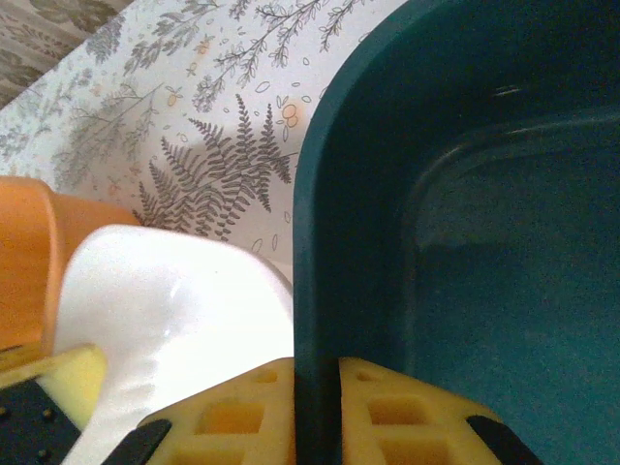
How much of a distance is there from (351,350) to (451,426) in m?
0.042

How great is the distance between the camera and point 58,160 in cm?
34.8

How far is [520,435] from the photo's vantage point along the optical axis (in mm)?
125

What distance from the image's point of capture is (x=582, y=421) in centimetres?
11.7

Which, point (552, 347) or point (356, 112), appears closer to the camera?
point (356, 112)

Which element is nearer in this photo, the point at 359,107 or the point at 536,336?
the point at 359,107

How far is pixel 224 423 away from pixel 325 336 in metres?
0.028

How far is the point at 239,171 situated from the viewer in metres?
0.221

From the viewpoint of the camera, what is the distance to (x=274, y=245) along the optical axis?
0.202m

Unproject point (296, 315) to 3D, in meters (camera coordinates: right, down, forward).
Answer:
(-0.003, 0.018, 0.083)

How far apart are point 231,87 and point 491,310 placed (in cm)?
18.9

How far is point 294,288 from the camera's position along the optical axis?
0.278 ft

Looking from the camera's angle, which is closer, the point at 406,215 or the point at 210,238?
the point at 406,215

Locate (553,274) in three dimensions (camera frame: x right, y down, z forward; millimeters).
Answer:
(80, 14, 125)

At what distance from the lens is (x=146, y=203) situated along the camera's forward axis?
0.879 ft

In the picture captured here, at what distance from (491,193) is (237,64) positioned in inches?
6.67

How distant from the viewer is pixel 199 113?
24.5cm
